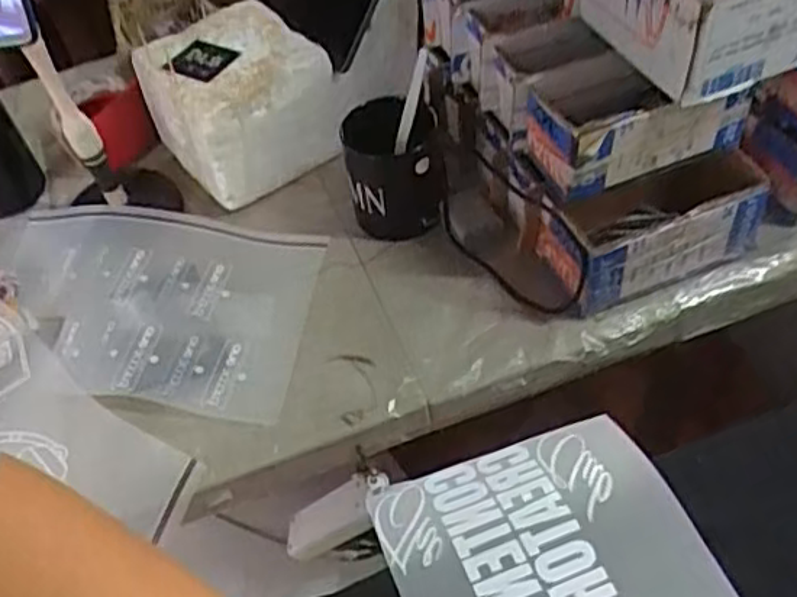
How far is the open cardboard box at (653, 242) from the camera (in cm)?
63.9
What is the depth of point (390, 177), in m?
0.662
